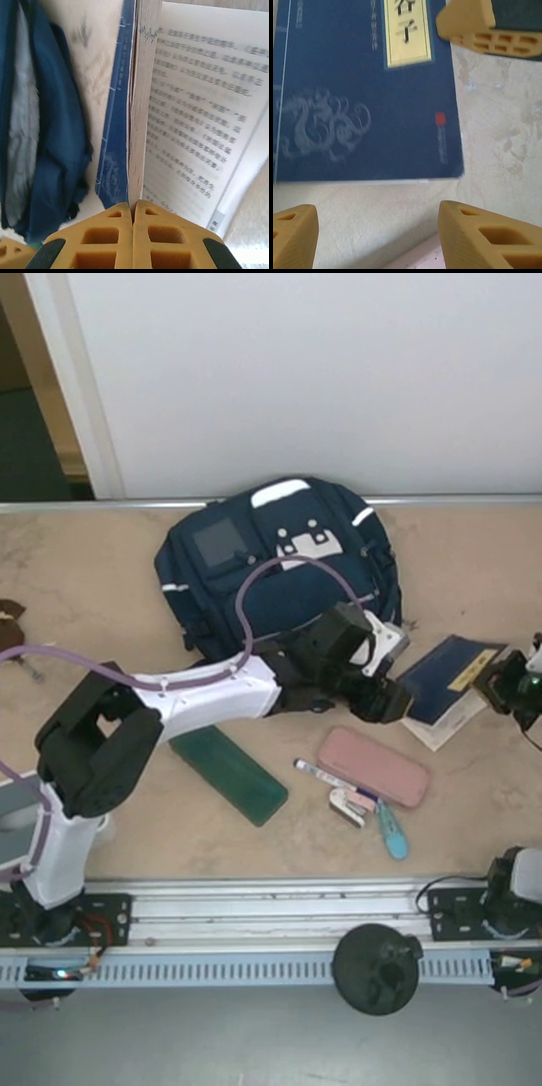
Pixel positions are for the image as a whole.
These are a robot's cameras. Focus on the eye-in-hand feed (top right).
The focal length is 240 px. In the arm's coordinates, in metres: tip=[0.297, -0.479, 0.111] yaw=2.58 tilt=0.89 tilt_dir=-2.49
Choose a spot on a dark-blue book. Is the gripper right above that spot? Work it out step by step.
Dark-blue book: at (358, 84)
Where the gripper would land: (325, 214)
Gap right in the image ≈ 0.007 m
Gap up in the image ≈ 0.085 m
Image right, in the arm's axes = (cos(yaw), sin(yaw)) = (cos(2.58), sin(2.58)) = (-0.846, 0.533)
Image up, in the arm's axes = (-sin(yaw), cos(yaw)) = (-0.533, -0.846)
Move = gap right × image right + gap up × image up = 0.007 × (-0.846, 0.533) + 0.085 × (-0.533, -0.846) = (-0.051, -0.068) m
Goal = tip + move = (0.297, -0.479) + (-0.051, -0.068) = (0.246, -0.547) m
Distance to move = √((-0.051)² + (-0.068)²) = 0.085 m
Lined up (within 0.02 m)? 0.085 ≥ 0.02, so no
